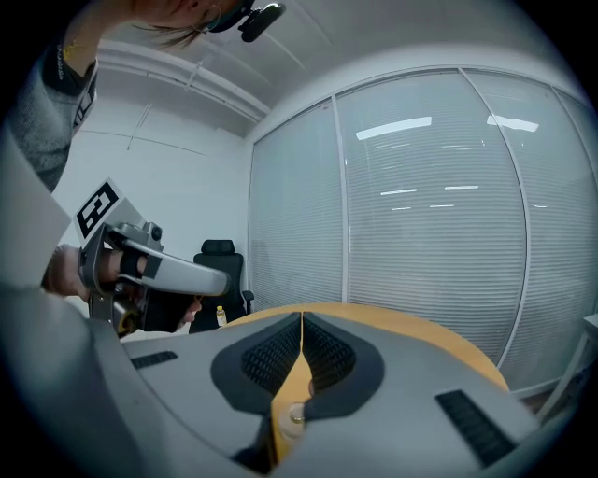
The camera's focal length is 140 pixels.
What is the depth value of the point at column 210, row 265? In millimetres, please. 1236 mm.
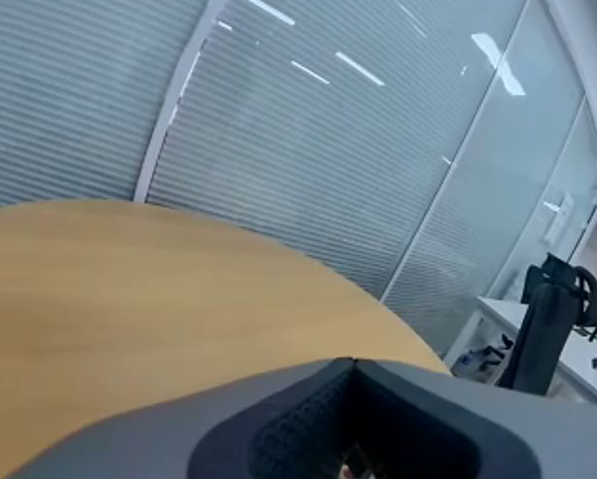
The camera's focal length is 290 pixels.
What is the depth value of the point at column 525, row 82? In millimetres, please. 1043 mm.
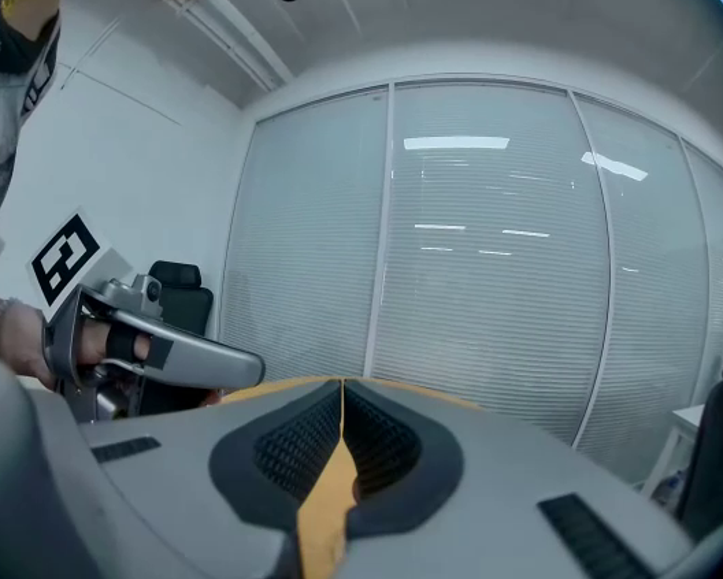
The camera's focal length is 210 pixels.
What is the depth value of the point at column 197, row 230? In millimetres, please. 1155 mm.
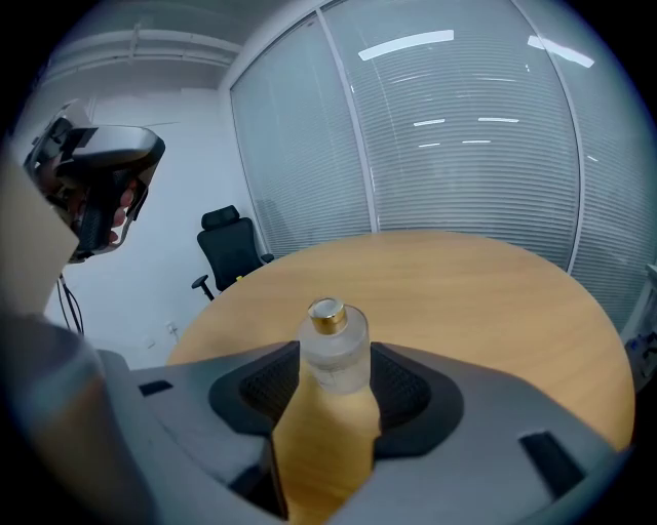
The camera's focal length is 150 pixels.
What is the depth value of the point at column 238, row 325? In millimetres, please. 268 mm.
